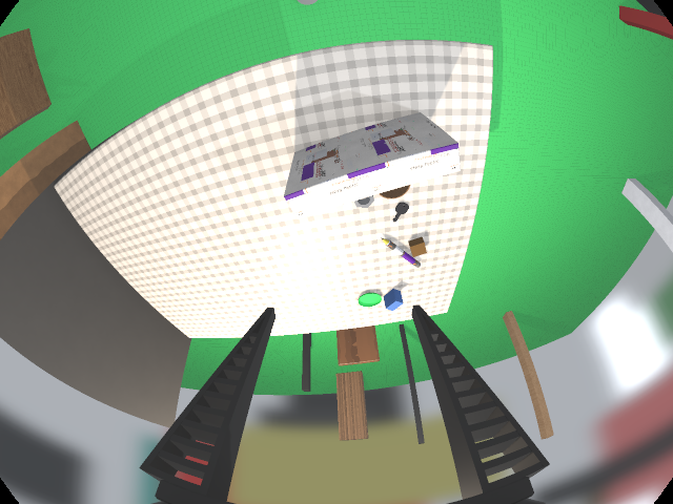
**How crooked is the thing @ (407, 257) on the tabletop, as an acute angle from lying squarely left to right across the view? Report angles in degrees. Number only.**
41

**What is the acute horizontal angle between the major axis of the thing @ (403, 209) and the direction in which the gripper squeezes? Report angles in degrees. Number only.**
69

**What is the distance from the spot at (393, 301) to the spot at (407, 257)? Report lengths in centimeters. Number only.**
13

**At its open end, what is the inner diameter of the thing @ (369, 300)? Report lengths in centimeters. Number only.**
6

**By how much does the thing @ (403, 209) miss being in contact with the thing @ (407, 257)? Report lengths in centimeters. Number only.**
4

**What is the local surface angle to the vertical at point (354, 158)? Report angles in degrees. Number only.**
0

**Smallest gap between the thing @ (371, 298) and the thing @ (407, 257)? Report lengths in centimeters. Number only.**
12

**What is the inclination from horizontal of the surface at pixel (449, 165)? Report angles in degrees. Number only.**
0

